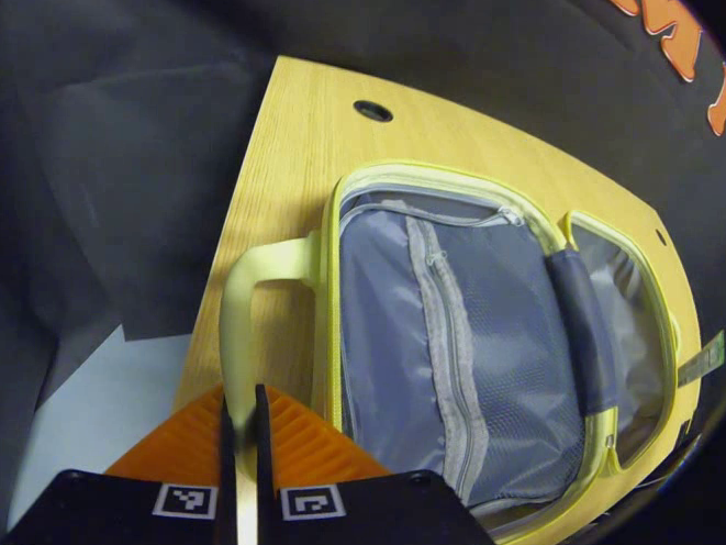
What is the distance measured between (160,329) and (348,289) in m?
0.870

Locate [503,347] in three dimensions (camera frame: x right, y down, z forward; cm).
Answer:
(10.2, 5.9, 22.8)

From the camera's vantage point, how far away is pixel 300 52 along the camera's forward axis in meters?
0.441

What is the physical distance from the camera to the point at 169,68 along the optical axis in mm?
389

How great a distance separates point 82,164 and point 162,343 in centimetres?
64.5

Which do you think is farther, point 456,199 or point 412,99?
point 412,99

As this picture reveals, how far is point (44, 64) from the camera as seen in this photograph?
0.245 metres

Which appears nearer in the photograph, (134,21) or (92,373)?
(134,21)

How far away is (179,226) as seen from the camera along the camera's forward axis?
0.634 meters

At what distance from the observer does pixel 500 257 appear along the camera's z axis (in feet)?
0.906

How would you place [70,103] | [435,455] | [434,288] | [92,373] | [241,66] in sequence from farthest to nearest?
1. [92,373]
2. [241,66]
3. [70,103]
4. [434,288]
5. [435,455]

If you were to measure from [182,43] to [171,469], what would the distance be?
1.889 ft

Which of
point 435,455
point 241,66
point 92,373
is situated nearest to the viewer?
point 435,455

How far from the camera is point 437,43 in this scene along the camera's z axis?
1.410 ft

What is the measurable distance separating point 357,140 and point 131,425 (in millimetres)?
933

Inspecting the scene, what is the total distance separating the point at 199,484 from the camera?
67 millimetres

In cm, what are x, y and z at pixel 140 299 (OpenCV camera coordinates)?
(-54.2, 8.8, 73.9)

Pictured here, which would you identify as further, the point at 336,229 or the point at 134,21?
the point at 134,21

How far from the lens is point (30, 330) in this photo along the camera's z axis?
0.470 m

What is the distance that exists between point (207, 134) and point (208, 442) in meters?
0.579

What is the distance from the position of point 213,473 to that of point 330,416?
0.068 metres

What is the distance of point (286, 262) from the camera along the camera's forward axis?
0.667 feet

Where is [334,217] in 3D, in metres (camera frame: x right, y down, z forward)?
(-0.016, -0.035, 0.197)
